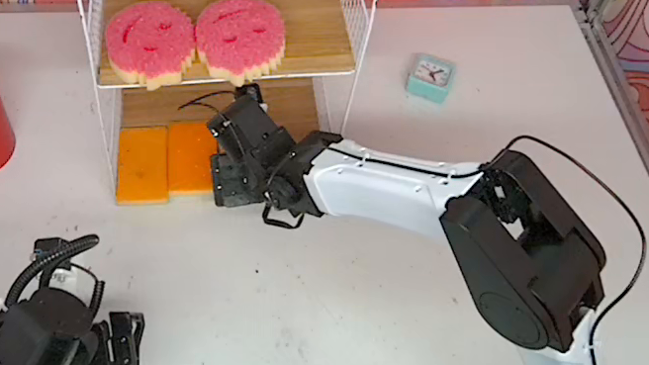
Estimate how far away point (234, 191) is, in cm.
89.6
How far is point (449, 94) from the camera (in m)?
1.113
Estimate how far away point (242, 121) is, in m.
0.781
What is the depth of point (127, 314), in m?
0.707
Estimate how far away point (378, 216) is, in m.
0.660
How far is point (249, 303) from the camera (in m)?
0.907
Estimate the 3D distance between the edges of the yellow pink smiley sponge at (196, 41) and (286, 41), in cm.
10.0
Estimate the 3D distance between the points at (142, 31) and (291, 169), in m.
0.233
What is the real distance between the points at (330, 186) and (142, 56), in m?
0.249
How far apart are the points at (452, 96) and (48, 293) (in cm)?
73.0
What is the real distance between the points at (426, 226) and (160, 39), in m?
0.353
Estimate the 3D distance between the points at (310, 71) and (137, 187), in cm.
30.5
